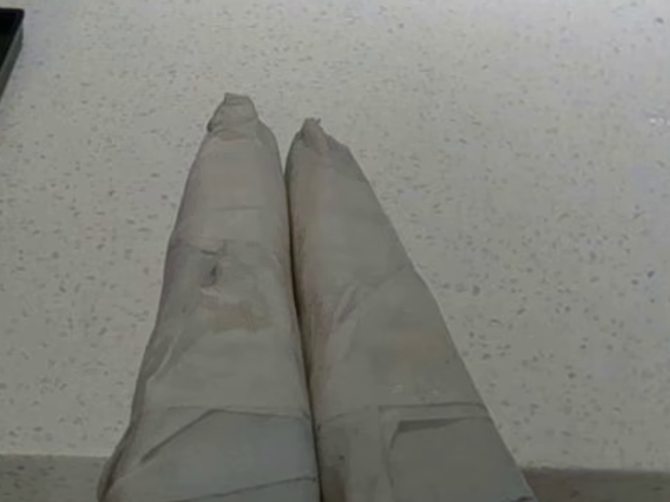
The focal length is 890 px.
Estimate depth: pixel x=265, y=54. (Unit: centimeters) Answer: 51.3 cm.
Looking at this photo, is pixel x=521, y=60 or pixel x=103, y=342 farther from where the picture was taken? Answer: Pixel x=521, y=60.
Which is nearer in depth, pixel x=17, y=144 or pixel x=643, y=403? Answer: Pixel x=643, y=403.
